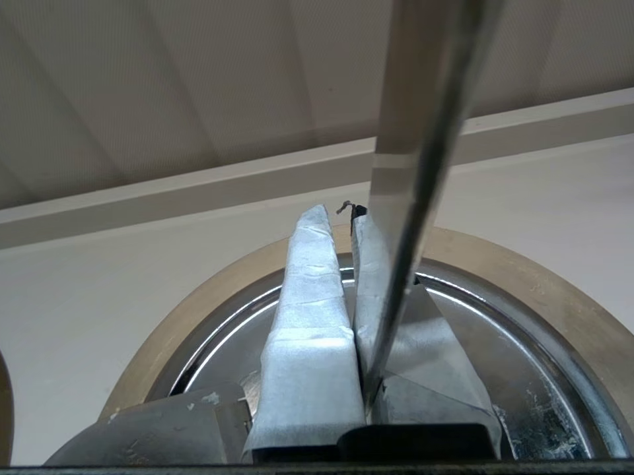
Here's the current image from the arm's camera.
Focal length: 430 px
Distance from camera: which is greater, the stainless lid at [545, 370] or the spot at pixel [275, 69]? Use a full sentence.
Of the stainless lid at [545, 370] and the spot at pixel [275, 69], the more remote from the camera is the spot at pixel [275, 69].
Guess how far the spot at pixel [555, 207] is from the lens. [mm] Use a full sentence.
From the viewpoint of this photo, the spot at pixel [555, 207] is 273 millimeters away.
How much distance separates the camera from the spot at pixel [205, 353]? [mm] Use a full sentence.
The spot at pixel [205, 353] is at a depth of 238 millimeters.
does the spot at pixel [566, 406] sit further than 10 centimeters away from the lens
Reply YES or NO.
YES
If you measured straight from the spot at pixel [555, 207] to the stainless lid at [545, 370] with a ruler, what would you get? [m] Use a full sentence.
The real-world distance between the spot at pixel [555, 207] and the stainless lid at [545, 370] is approximately 0.112 meters.
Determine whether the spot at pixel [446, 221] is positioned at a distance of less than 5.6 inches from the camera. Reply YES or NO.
NO
